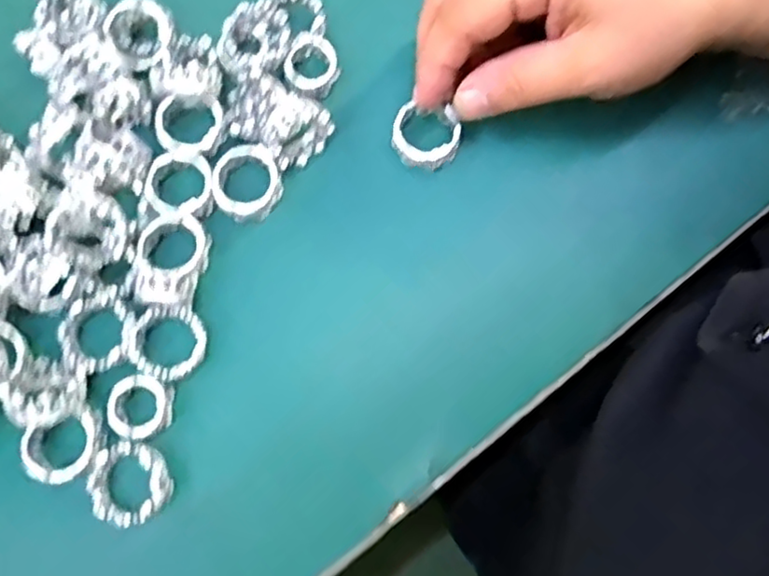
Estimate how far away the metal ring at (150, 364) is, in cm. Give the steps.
Edge pixels: (126, 344), (207, 344)
Physical size ≈ 3.2 cm
Apparent size = 207 - 126 = 81 px
Focal length ≈ 670 px
Depth = focal length · physical size / apparent size = 670 · 3.2 / 81 = 26.5 cm
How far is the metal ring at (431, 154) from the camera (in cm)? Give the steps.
Edge pixels: (412, 98), (412, 166)
Physical size ≈ 2.8 cm
Apparent size = 166 - 98 = 68 px
Depth = focal length · physical size / apparent size = 670 · 2.8 / 68 = 27.6 cm
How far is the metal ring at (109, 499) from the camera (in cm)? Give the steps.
Edge pixels: (125, 440), (125, 528)
Physical size ≈ 3.3 cm
Apparent size = 528 - 440 = 88 px
Depth = focal length · physical size / apparent size = 670 · 3.3 / 88 = 25.1 cm
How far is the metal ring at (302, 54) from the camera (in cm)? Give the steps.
Edge pixels: (313, 33), (313, 97)
Physical size ≈ 2.7 cm
Apparent size = 97 - 33 = 64 px
Depth = focal length · physical size / apparent size = 670 · 2.7 / 64 = 28.3 cm
